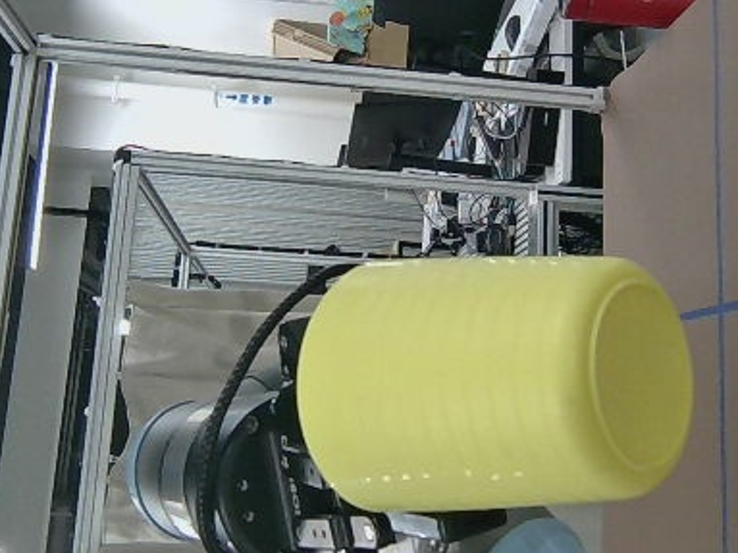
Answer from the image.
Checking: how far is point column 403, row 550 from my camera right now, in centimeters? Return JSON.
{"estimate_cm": 36.2}
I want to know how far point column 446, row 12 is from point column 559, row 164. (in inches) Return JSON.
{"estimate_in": 19.1}
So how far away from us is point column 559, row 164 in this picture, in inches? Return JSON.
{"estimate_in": 81.3}
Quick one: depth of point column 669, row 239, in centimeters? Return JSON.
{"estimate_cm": 115.4}
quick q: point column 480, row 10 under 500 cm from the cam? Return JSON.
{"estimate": true}
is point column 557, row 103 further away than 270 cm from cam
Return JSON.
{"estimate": false}
